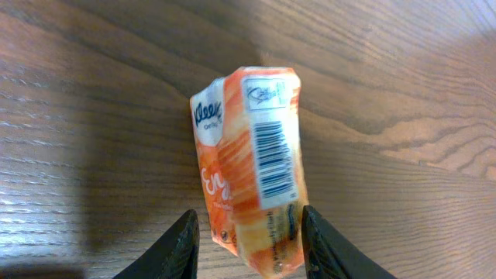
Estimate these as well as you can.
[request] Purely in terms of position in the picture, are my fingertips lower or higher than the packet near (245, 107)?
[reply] lower
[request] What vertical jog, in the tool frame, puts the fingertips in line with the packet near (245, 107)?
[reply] up 0.046m
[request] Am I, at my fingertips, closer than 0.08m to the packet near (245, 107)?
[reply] yes
